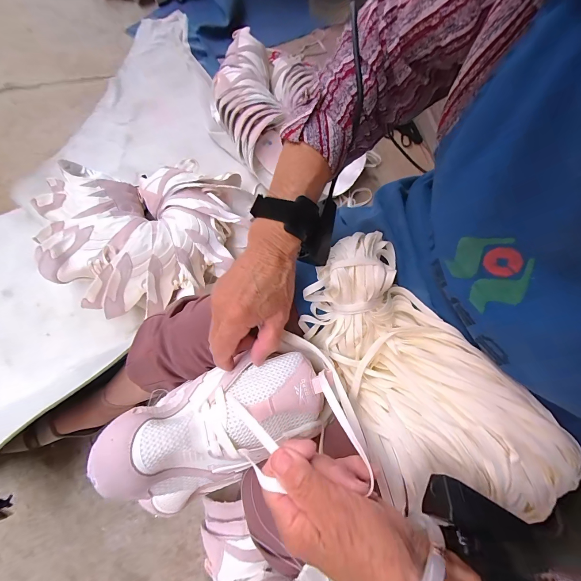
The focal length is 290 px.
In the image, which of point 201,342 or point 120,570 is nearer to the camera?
point 201,342

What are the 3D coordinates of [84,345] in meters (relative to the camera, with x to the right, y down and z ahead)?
(-0.491, 0.131, 0.696)

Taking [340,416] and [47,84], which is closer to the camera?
[340,416]

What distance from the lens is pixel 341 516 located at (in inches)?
6.71

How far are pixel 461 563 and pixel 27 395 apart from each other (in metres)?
0.824

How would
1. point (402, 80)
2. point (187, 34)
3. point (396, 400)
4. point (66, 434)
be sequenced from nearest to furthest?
point (402, 80), point (396, 400), point (66, 434), point (187, 34)

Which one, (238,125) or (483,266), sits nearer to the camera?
(483,266)

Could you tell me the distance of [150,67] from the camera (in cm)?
102.2

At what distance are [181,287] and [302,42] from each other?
1.074 meters

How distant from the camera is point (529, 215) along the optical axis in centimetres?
19.3

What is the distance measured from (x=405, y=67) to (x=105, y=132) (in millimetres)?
983

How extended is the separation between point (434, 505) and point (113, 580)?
0.674 m

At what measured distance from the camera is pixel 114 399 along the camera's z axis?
52.5 centimetres

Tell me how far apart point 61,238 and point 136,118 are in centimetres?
57.3

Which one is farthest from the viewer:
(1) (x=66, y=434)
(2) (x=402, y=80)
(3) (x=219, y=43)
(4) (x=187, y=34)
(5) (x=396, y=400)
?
(3) (x=219, y=43)

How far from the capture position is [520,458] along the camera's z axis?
252 millimetres

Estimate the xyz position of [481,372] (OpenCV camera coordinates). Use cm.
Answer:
(18.1, 7.8, 27.6)

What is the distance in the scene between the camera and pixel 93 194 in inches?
25.09

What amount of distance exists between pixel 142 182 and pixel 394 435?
732mm

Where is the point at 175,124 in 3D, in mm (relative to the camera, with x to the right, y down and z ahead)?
(-373, -536, 946)

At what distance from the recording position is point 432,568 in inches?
6.42

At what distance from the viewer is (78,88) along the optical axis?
39.63 inches

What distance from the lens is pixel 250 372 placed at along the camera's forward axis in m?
0.289
